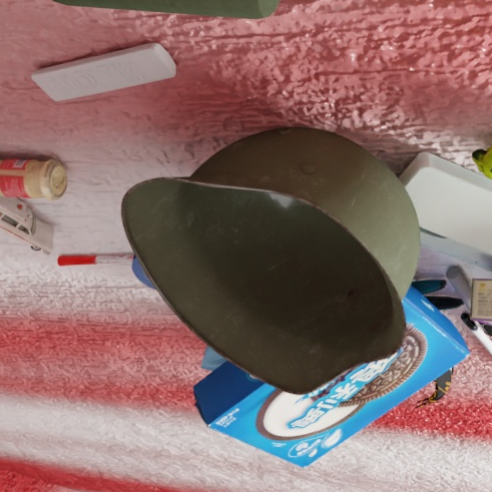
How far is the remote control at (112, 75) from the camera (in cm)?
73.7
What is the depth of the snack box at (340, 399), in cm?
95.8
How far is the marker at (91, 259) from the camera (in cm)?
108.8
